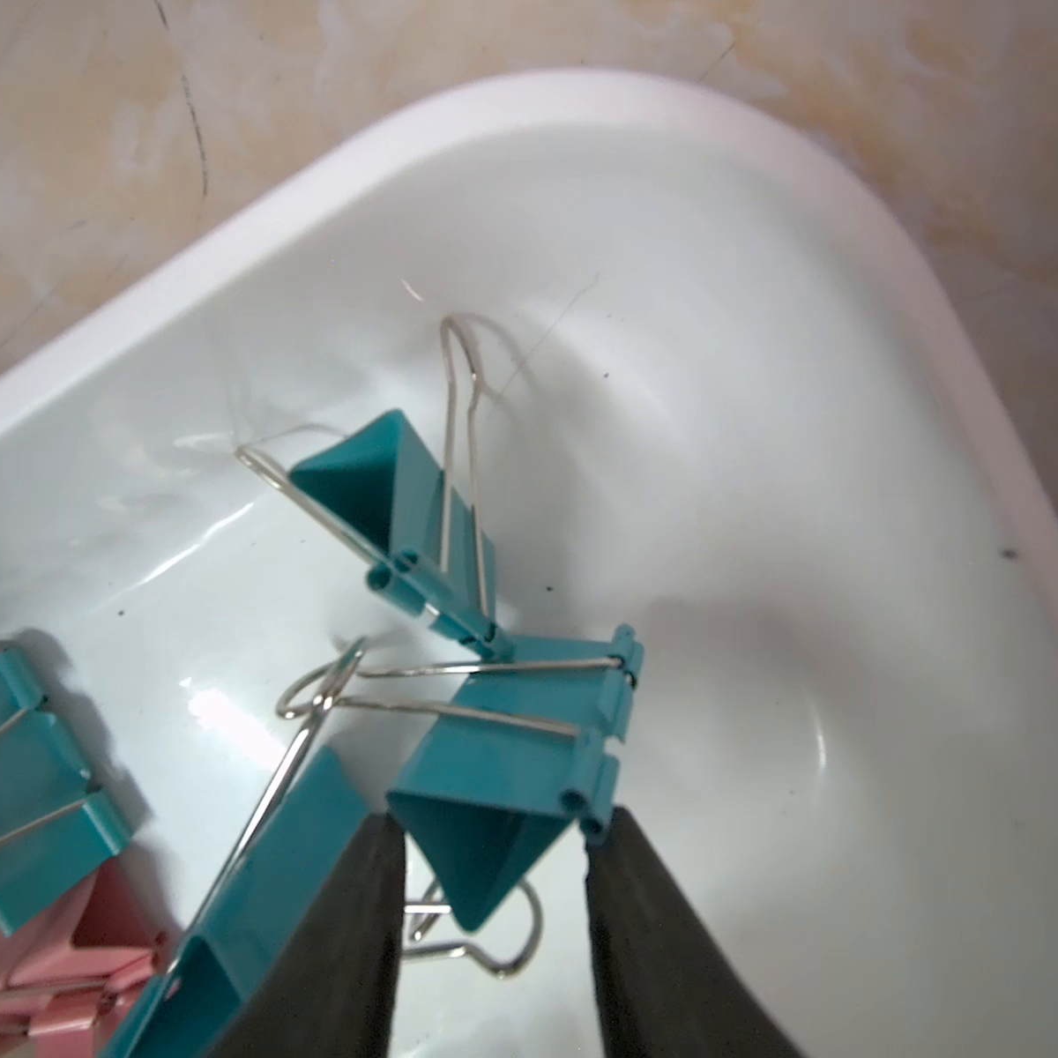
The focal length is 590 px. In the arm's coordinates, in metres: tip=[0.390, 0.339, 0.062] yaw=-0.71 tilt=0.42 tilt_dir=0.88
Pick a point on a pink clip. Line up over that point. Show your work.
Pink clip: pixel (91, 945)
Where the gripper would land: (490, 859)
Error right in the image: about -0.089 m
Error up in the image: about -0.038 m
Image right, in the arm's axes = (cos(yaw), sin(yaw)) = (cos(-0.71), sin(-0.71)) = (0.758, -0.652)
Image up, in the arm's axes = (-sin(yaw), cos(yaw)) = (0.652, 0.758)
Move = error right * image right + error up * image up = -0.089 * (0.758, -0.652) + (-0.038) * (0.652, 0.758) = (-0.092, 0.029) m
New position = tip + move = (0.390, 0.339) + (-0.092, 0.029) = (0.298, 0.368) m
Length of the move = sqrt((-0.092)^2 + 0.029^2) = 0.096 m
Lined up before the move (within 0.02 m)? 0.096 >= 0.02, so no
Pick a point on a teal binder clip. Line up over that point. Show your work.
Teal binder clip: pixel (361, 479)
Where the gripper would land: (490, 859)
Error right in the image: about -0.020 m
Error up in the image: about 0.058 m
Image right, in the arm's axes = (cos(yaw), sin(yaw)) = (cos(-0.71), sin(-0.71)) = (0.758, -0.652)
Image up, in the arm's axes = (-sin(yaw), cos(yaw)) = (0.652, 0.758)
Move = error right * image right + error up * image up = -0.020 * (0.758, -0.652) + 0.058 * (0.652, 0.758) = (0.023, 0.057) m
New position = tip + move = (0.390, 0.339) + (0.023, 0.057) = (0.413, 0.396) m
Length of the move = sqrt(0.023^2 + 0.057^2) = 0.061 m
Lined up before the move (within 0.02 m)? 0.061 >= 0.02, so no
